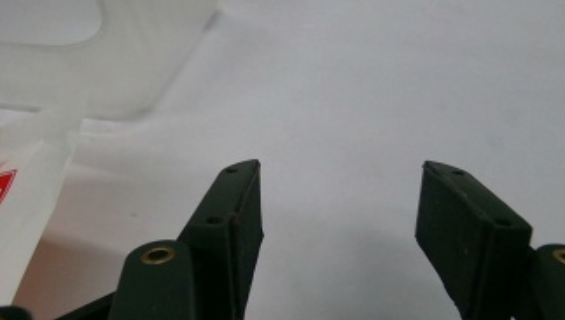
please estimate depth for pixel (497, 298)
7.1 centimeters

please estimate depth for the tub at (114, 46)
18.5 centimeters

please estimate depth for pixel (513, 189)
15.4 centimeters

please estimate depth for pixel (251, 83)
22.5 centimeters

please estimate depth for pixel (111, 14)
17.6 centimeters

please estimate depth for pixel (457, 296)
7.8 centimeters

